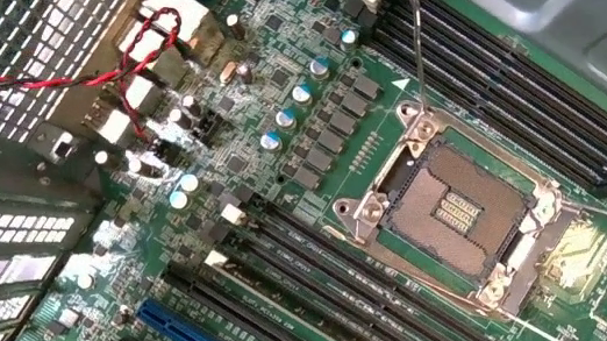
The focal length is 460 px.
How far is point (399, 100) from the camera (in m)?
0.22
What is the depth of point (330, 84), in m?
0.22
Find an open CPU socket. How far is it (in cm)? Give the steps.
Location: (464, 214)
Opposite edges: (482, 313), (551, 178)
Size in pixels = √((551 - 482)² + (313 - 178)²) = 152 px
Physical size ≈ 7.5 cm
Depth = focal length × physical size / size in pixels = 460 × 7.5 / 152 = 22.7 cm
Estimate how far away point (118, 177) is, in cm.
21.4
